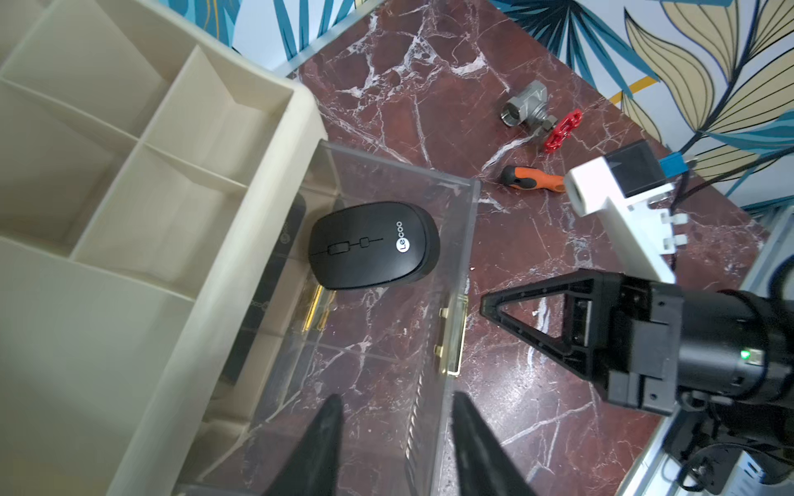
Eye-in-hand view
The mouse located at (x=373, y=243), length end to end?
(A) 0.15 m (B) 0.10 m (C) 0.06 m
(B)
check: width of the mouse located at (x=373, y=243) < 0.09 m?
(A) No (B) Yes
(B)
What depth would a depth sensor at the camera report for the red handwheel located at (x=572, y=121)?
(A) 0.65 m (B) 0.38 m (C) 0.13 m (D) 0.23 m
(B)
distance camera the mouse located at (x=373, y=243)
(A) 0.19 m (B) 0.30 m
(A)
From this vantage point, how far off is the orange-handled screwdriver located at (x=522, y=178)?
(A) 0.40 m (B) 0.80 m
(A)
